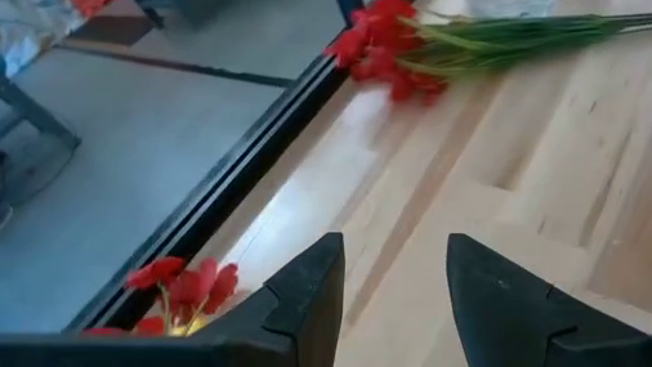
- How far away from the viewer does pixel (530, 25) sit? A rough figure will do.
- The distance from the camera to pixel (530, 25) is 29 cm.
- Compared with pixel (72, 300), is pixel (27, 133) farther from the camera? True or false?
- True.
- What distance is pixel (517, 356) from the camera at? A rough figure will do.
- The estimated depth of pixel (517, 356) from the camera is 7 cm.
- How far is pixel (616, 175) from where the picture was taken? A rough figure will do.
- The range from the camera to pixel (616, 175) is 21 cm.
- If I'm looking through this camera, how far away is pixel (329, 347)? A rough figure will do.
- Looking through the camera, pixel (329, 347) is about 8 cm away.
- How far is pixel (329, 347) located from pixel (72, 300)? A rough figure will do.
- The Euclidean distance from pixel (329, 347) to pixel (72, 300) measures 207 cm.
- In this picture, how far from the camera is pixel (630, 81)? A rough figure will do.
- Measured from the camera, pixel (630, 81) is 25 cm away.
